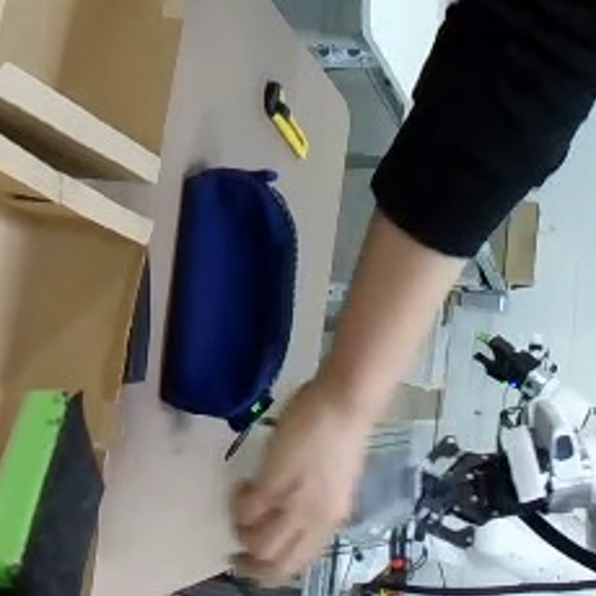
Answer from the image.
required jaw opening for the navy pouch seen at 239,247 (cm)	10.5
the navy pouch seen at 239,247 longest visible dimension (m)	0.213
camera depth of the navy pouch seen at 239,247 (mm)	829
